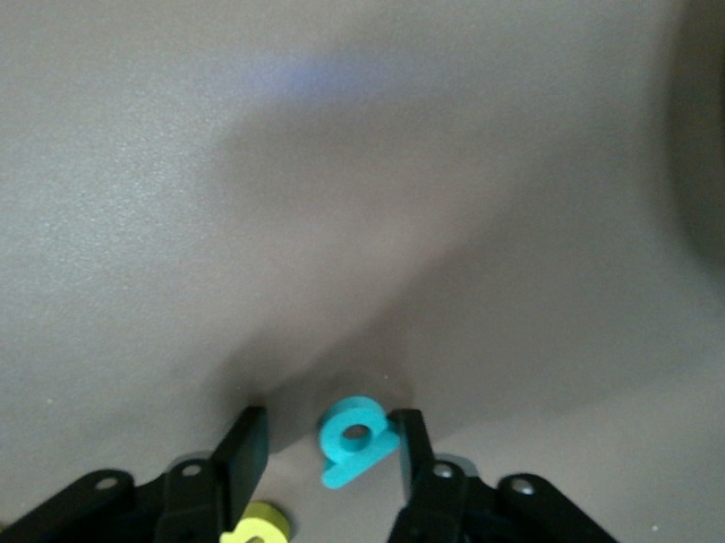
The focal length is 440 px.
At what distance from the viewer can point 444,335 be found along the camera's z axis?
15.1 cm

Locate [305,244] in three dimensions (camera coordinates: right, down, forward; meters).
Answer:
(-0.019, -0.009, 0.139)

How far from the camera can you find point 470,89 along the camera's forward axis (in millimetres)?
131

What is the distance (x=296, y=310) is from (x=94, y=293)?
0.064 metres

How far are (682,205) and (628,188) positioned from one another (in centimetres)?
2.1

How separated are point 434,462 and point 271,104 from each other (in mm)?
112

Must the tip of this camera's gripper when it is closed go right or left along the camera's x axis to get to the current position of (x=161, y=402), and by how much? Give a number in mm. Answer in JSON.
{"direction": "left", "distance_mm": 59}

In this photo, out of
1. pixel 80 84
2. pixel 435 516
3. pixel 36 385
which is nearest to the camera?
pixel 435 516

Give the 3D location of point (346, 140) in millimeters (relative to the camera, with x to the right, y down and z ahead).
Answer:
(-6, -40, 132)

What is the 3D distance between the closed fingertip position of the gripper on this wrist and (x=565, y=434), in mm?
87

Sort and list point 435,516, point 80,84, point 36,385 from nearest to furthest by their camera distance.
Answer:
point 435,516
point 80,84
point 36,385

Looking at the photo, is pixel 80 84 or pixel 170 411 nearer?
pixel 80 84

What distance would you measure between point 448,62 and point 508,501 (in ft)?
0.393

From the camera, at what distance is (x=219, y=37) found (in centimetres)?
12.3

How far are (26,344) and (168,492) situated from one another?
77 millimetres

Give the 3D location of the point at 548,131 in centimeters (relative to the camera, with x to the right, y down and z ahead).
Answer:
(5.7, -4.4, 13.6)

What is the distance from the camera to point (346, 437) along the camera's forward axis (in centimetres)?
15.7

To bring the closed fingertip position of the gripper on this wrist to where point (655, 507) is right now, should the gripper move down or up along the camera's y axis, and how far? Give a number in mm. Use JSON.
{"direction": "down", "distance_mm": 36}

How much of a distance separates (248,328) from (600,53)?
139 millimetres

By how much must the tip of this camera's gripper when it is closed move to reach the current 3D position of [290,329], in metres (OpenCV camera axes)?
(-0.014, -0.041, -0.018)

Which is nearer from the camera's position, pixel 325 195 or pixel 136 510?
pixel 136 510

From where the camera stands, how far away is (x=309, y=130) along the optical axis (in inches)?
5.15

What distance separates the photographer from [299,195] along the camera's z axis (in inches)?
5.33

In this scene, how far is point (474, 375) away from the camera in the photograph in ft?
0.511

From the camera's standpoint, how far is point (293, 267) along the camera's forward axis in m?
0.141

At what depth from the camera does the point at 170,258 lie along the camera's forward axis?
137mm
